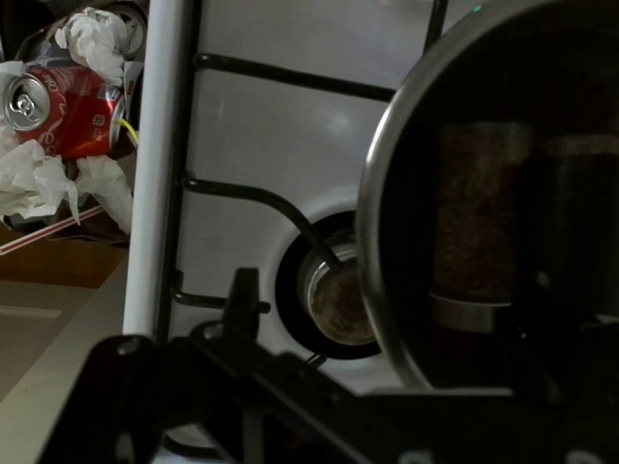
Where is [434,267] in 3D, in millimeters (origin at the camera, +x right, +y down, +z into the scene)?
(60, 17, 229)

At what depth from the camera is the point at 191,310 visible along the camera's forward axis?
0.903 ft

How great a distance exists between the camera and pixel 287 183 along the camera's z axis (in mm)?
283

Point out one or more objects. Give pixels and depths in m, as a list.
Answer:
- dark container (582,226): 0.179 m
- jar (477,219): 0.215 m

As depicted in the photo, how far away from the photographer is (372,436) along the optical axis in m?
0.074

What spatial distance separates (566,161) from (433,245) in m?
0.068

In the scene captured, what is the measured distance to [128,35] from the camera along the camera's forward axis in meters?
0.494

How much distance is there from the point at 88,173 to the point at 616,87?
472 millimetres

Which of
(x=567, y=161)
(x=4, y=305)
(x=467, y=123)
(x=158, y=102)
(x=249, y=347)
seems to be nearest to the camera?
(x=249, y=347)

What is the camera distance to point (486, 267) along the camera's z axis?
0.216 m

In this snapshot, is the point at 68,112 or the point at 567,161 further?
the point at 68,112

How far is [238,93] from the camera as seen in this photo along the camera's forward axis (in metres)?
0.260

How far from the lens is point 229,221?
10.96 inches

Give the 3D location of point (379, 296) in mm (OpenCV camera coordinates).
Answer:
(24, 22, 162)

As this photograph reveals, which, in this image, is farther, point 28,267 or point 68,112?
point 28,267

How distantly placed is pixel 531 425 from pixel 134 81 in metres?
0.519

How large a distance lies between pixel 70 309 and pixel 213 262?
91.1 cm

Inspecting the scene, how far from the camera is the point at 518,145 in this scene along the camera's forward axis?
208mm
